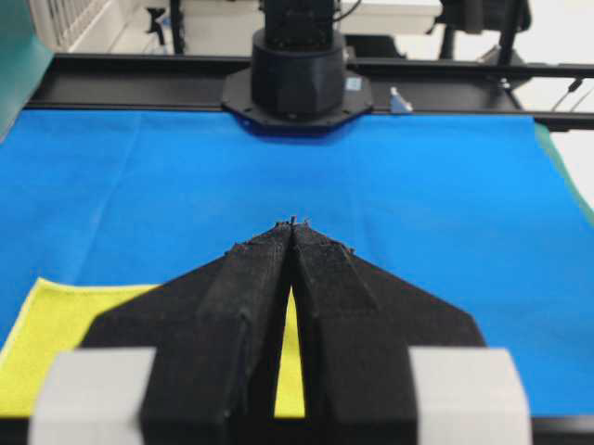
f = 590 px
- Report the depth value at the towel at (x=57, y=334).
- about 46.9 cm
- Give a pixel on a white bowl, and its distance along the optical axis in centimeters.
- I don't see any white bowl in this image.
